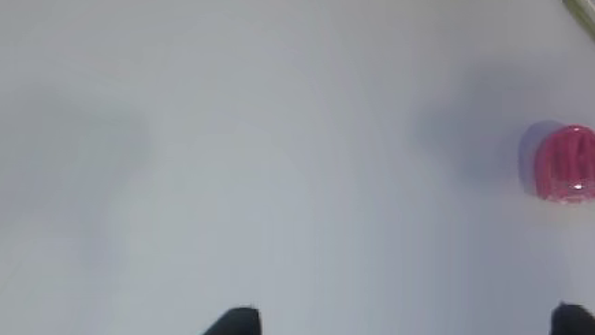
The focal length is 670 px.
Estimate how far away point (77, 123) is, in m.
0.341
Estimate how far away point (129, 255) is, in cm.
33.6
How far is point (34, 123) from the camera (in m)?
0.339
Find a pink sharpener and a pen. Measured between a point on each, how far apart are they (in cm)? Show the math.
Pink sharpener: pixel (573, 166), depth ~ 35.3 cm
Pen: pixel (582, 2), depth ~ 37.4 cm
Difference in the image plane ~ 9.2 cm
Depth difference = 37.4 - 35.3 = 2.1 cm
Straight-line distance = sqrt(difference in the image plane**2 + depth difference**2) = sqrt(9.2**2 + 2.1**2) = 9.4 cm
